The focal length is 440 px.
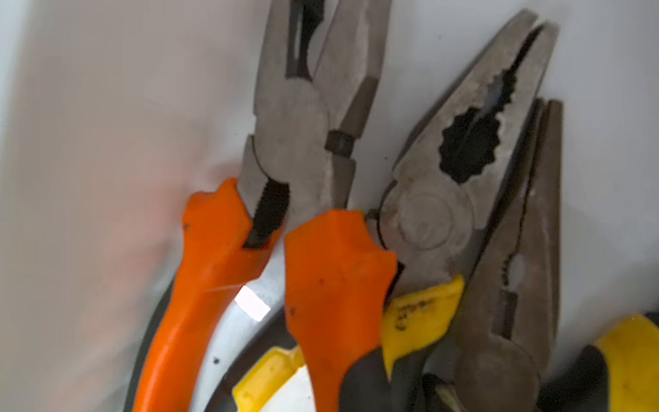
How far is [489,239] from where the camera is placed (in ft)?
0.316

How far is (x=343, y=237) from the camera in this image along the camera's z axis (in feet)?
0.293

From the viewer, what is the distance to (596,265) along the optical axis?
0.108 metres

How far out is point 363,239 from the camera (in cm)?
9.3

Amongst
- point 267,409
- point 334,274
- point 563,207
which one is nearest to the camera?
point 334,274

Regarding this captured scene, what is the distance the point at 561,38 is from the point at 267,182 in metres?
0.072

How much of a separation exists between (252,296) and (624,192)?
0.098 metres

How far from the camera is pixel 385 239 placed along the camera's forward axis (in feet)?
0.325

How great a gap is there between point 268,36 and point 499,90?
50 millimetres

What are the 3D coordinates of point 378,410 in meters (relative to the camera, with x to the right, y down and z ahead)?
(0.009, 0.037, 0.080)

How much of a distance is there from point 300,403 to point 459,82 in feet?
0.309

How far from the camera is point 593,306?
110mm

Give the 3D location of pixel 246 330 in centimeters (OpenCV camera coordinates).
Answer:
(-2.5, 3.5, 12.7)

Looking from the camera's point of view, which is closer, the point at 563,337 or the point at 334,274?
the point at 334,274

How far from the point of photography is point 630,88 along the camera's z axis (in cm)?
10.1

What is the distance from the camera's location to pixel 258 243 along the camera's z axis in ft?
0.333

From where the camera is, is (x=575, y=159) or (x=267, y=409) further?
(x=267, y=409)

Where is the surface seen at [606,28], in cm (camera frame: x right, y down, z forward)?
(6.1, -3.6, 10.0)

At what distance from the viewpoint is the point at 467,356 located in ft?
0.317

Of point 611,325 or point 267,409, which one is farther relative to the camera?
point 267,409

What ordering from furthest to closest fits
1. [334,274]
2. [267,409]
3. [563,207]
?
[267,409], [563,207], [334,274]

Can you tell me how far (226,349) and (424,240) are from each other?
70 millimetres

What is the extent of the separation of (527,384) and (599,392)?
0.063ft
